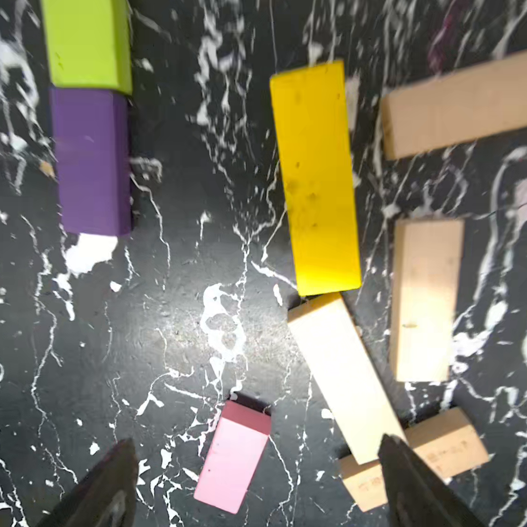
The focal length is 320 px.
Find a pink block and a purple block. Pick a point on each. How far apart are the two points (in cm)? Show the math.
Pink block: at (242, 431), depth: about 17.7 cm
Purple block: at (87, 111), depth: about 14.1 cm
Difference in the image plane: about 16.3 cm
Depth difference = 17.7 - 14.1 = 3.6 cm
Total distance = sqrt(difference in the image plane^2 + depth difference^2) = sqrt(16.3^2 + 3.6^2) = 16.7 cm
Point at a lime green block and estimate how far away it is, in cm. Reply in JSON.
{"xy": [84, 10], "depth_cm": 12.9}
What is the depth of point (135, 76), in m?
0.149
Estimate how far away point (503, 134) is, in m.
0.140
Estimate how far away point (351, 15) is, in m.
0.134
